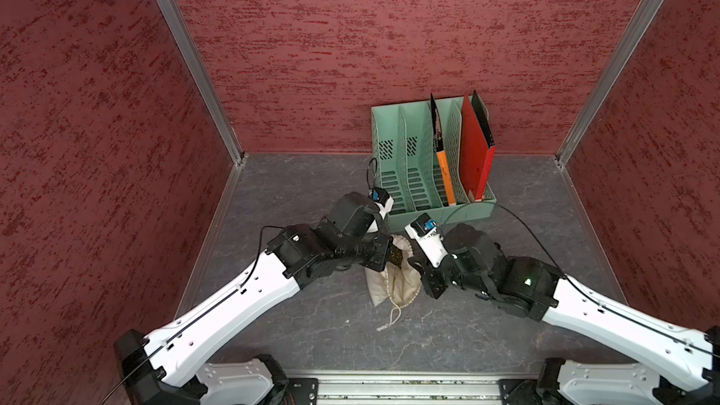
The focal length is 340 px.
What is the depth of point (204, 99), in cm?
105.1
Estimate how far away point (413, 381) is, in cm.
78.5
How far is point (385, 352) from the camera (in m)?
0.820
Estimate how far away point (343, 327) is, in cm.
85.4
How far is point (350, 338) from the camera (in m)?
0.840
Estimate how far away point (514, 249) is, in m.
1.012
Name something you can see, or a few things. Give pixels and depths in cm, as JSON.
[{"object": "orange folder", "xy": [435, 116], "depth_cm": 90.7}]
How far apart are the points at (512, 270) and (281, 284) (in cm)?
34.2
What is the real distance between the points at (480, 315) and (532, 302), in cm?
43.4
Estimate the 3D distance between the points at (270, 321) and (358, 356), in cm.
24.0
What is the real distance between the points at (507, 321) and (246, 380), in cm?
62.4
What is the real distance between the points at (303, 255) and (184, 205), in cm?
66.5
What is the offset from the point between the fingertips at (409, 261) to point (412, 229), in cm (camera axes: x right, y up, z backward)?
-0.1, 7.7, 9.3
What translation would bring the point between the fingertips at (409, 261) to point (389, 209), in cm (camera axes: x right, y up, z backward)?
-4.2, 11.2, 5.4
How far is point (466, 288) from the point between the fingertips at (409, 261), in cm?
16.4
